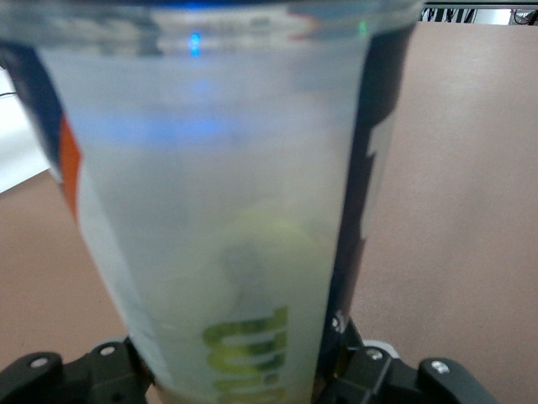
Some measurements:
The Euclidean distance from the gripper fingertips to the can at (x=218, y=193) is 12 cm.
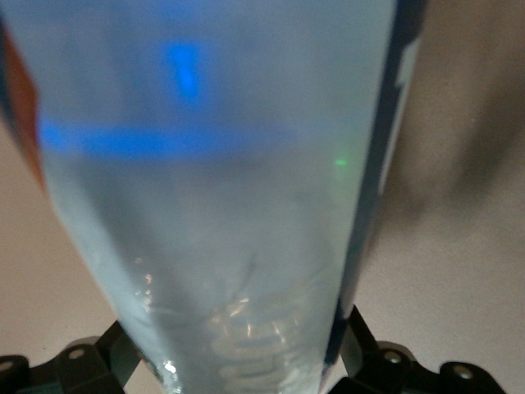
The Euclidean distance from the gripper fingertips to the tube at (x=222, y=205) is 9 cm.
